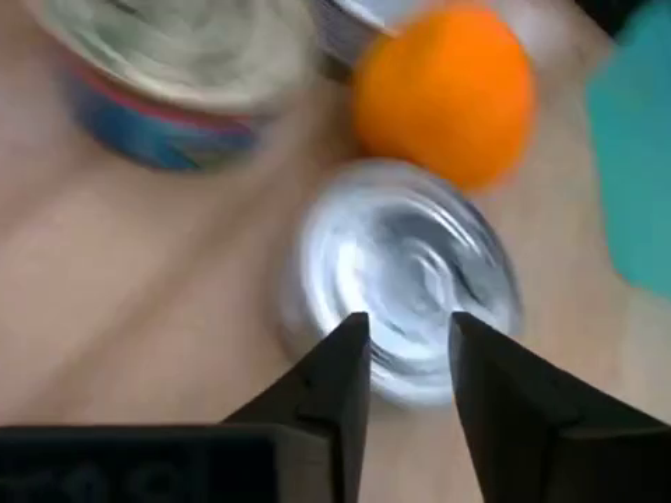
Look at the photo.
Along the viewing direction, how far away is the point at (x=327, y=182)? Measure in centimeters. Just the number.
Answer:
19.4
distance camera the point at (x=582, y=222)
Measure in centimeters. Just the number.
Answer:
25.9
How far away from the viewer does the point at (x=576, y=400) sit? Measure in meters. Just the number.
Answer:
0.061
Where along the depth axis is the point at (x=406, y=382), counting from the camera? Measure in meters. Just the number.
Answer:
0.132
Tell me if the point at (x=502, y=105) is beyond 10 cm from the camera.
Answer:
Yes.
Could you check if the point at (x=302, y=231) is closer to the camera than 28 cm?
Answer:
Yes.
